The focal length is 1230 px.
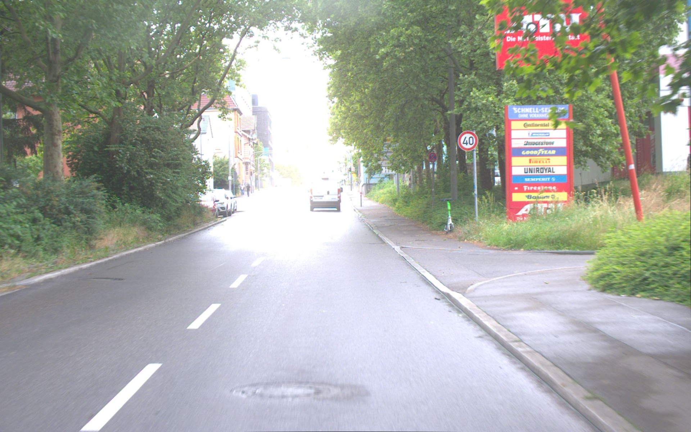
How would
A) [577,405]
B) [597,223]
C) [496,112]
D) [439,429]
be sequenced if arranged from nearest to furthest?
1. [439,429]
2. [577,405]
3. [597,223]
4. [496,112]

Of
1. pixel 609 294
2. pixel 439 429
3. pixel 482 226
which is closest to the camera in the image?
pixel 439 429

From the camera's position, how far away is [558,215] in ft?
110

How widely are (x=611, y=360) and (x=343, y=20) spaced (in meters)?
44.6

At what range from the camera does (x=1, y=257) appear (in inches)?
883

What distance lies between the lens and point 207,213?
164 ft

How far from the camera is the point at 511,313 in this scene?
48.1 ft

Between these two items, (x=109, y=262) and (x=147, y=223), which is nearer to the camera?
(x=109, y=262)

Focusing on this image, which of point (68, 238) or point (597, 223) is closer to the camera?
point (68, 238)

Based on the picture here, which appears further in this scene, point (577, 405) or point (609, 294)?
point (609, 294)

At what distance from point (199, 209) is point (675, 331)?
3335 centimetres

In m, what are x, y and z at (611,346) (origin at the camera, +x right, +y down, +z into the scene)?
(2.51, 1.25, 11.54)

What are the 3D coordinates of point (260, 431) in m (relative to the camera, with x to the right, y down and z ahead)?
(-0.54, 1.41, 7.94)

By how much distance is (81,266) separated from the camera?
2357 cm

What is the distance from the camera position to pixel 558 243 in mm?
29399

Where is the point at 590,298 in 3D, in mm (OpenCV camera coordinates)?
(3188, 1118, 15870)

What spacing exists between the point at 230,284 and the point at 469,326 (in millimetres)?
6672

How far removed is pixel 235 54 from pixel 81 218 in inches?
1121

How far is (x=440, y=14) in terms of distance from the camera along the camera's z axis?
4273cm

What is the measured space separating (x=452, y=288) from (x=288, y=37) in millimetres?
40238

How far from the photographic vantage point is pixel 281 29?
58669 millimetres

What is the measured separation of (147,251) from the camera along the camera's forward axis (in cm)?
3053

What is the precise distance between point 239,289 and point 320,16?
37.8m
